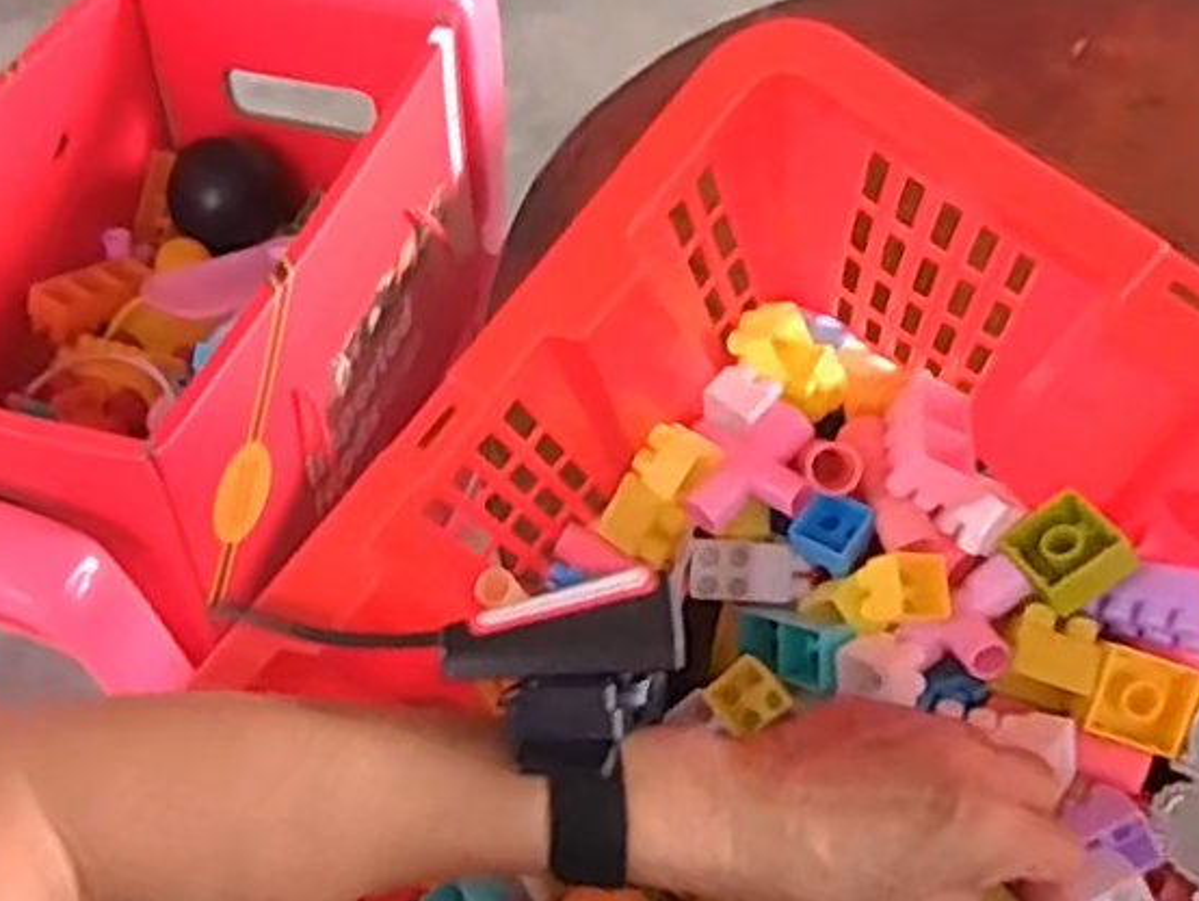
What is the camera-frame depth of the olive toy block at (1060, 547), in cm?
46.8
